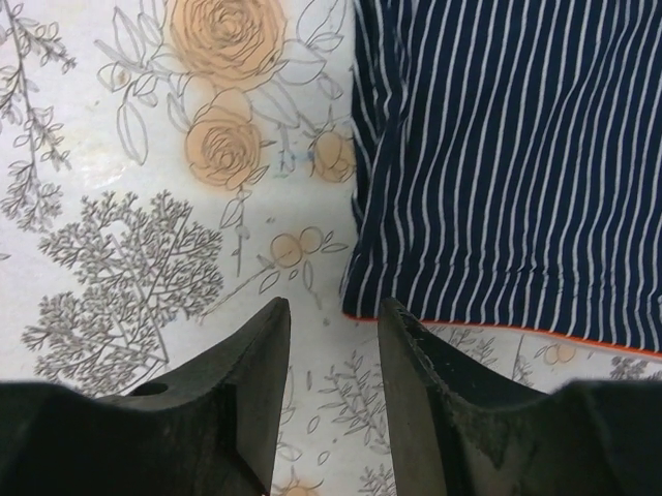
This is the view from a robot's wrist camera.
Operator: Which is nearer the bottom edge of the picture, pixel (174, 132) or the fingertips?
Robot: the fingertips
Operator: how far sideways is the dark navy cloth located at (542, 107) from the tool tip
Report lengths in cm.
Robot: right 8.4
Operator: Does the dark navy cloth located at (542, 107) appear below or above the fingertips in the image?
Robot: above
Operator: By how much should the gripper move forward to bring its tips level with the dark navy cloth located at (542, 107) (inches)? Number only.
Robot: 3.0
